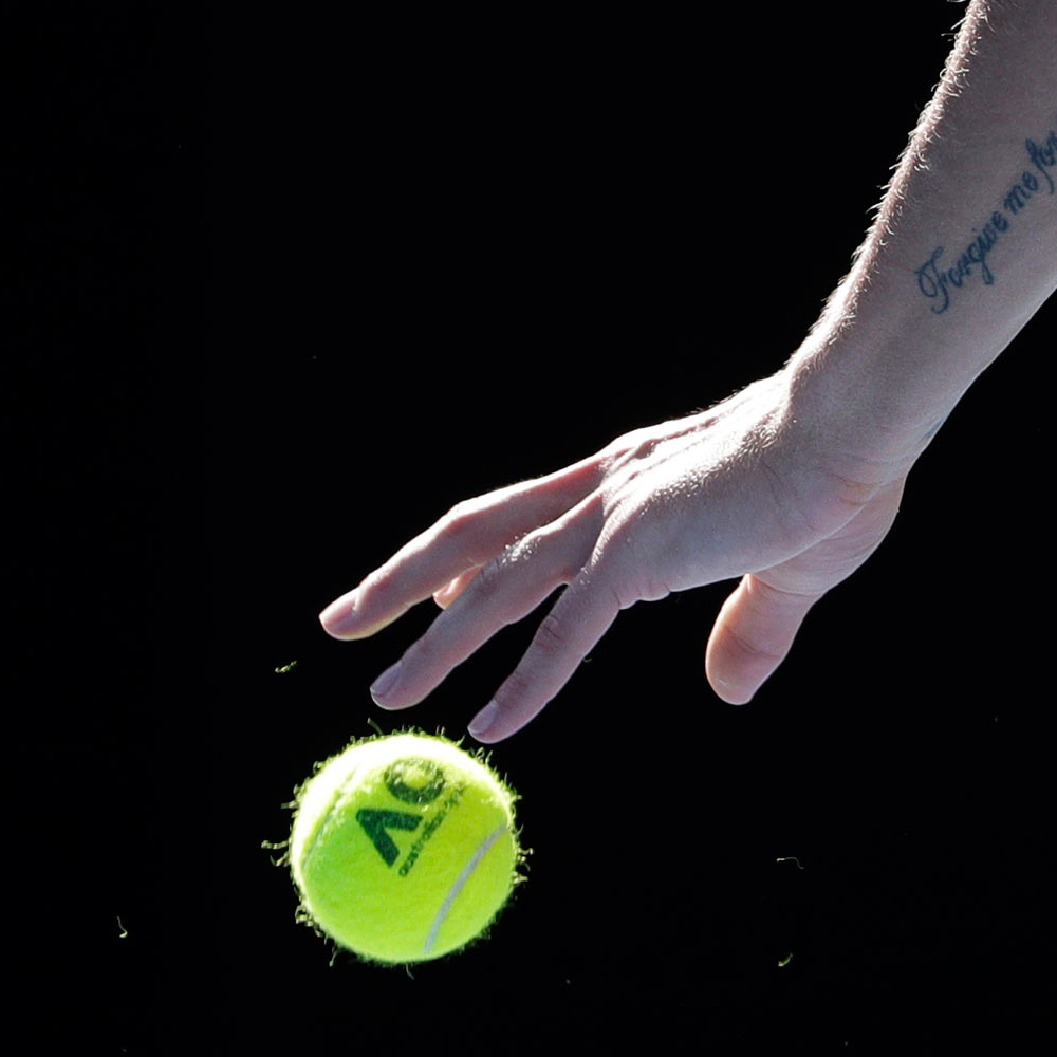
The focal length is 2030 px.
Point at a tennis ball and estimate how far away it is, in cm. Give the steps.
Position in the image: (404, 848)
Edge pixels: (306, 914), (500, 781)
Apparent size = sqrt((500 - 306)**2 + (914 - 781)**2) = 235 px
Actual size ~ 6.7 cm
Depth = focal length * actual size / apparent size = 2030 * 6.7 / 235 = 57.9 cm
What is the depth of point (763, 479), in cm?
43.6
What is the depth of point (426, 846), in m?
0.569
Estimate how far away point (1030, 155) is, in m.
0.399
